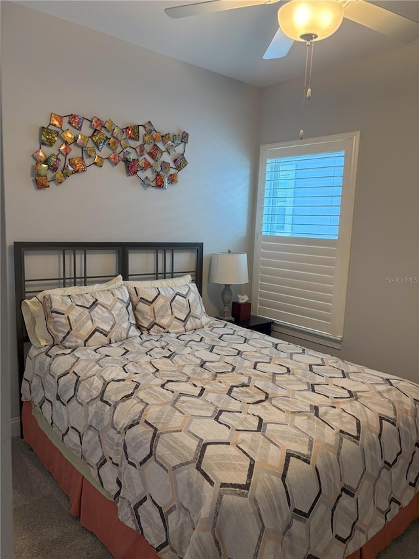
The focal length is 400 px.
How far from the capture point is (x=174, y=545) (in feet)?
4.57

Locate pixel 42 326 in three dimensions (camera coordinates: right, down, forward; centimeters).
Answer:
(-107, 30, 258)

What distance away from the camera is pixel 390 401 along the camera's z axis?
6.42ft

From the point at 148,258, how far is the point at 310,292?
4.76 feet

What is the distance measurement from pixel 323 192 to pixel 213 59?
1398mm

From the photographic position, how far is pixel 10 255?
104 inches

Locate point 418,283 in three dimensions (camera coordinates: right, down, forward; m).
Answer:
(1.50, 0.03, 2.90)

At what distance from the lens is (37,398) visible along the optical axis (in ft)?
8.00

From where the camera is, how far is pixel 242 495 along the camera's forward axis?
4.37 ft

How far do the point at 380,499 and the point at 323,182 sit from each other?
8.01 feet

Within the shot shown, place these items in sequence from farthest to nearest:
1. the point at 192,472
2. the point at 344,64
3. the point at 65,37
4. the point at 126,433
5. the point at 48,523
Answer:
the point at 344,64 > the point at 65,37 > the point at 48,523 > the point at 126,433 > the point at 192,472

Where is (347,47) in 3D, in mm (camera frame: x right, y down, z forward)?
(995, -1665, 2898)

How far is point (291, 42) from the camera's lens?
209cm

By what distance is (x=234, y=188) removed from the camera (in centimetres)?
388

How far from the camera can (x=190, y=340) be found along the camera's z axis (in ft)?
9.05

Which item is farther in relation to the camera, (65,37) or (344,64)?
(344,64)

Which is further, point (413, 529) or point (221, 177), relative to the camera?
point (221, 177)

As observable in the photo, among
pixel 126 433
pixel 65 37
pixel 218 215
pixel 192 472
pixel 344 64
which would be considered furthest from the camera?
pixel 218 215

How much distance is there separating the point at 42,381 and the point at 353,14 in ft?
8.08

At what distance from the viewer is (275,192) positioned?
385 cm

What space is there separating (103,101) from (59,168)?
1.98 ft

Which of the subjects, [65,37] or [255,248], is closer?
[65,37]

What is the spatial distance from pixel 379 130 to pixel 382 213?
63 centimetres
